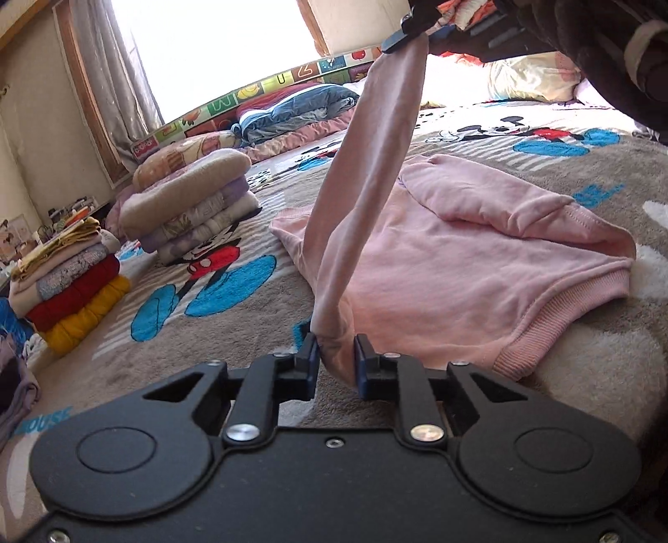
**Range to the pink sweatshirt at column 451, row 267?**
About 215 mm from the camera.

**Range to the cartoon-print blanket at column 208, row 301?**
About 303 mm from the camera.

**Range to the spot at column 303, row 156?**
About 936 mm from the camera.

